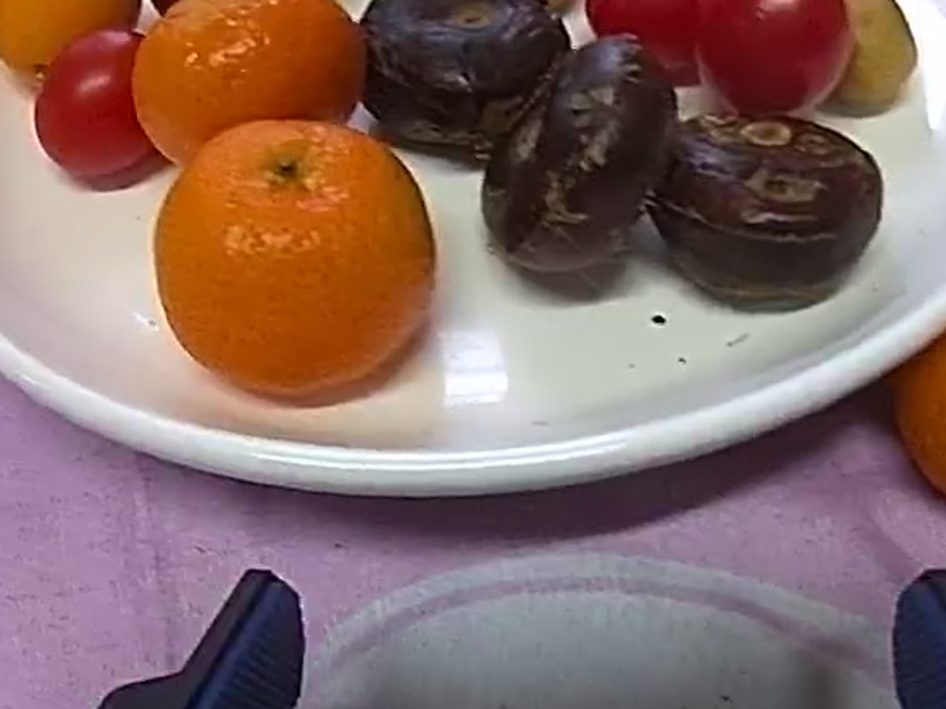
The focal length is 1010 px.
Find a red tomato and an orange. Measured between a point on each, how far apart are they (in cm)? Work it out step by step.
Red tomato: pixel (777, 30), depth ≈ 17.8 cm
Orange: pixel (297, 251), depth ≈ 14.1 cm
Gap in the image plane ≈ 8.9 cm
Depth gap = 17.8 - 14.1 = 3.7 cm
Straight-line distance = √(gap in the image plane² + depth gap²) = √(8.9² + 3.7²) = 9.6 cm
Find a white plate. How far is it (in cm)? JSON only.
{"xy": [524, 390], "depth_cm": 16.6}
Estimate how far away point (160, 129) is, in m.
0.16
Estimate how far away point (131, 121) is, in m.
0.18
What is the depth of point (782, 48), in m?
0.18
